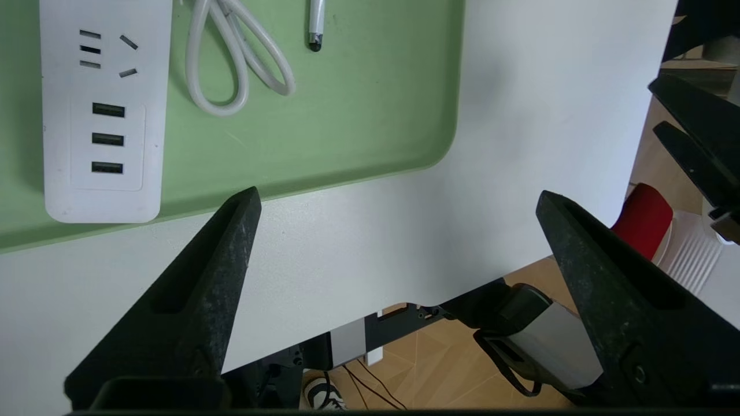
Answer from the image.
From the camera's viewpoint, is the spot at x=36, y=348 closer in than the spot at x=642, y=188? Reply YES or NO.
YES
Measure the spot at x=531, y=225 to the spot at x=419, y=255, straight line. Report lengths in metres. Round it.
0.18 m
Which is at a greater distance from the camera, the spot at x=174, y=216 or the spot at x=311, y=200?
the spot at x=311, y=200
